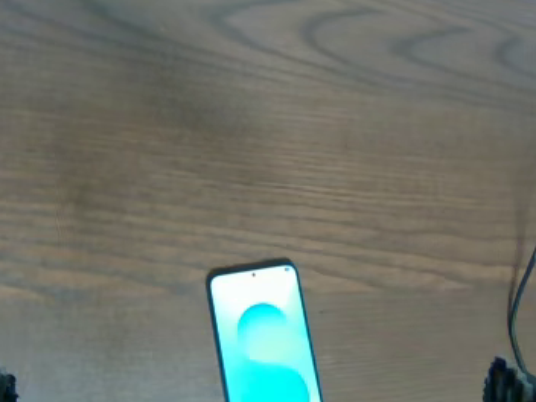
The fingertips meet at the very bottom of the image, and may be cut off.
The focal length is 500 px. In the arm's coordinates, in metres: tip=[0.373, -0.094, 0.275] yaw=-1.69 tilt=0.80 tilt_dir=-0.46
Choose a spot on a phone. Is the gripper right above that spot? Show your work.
Phone: pixel (268, 366)
Spot straight below the gripper: (118, 373)
Gap right in the picture ≈ 0.110 m
Gap up in the picture ≈ 0.006 m
Picture right, in the arm's axes = (cos(yaw), sin(yaw)) = (cos(-1.69), sin(-1.69)) = (-0.119, -0.993)
Picture up, in the arm's axes = (-sin(yaw), cos(yaw)) = (0.993, -0.119)
Move = gap right × picture right + gap up × picture up = 0.110 × (-0.119, -0.993) + 0.006 × (0.993, -0.119) = (-0.007, -0.110) m
Goal = tip + move = (0.373, -0.094) + (-0.007, -0.110) = (0.366, -0.204) m
Distance to move = √((-0.007)² + (-0.110)²) = 0.110 m
Lined up (within 0.02 m)? 0.110 ≥ 0.02, so no
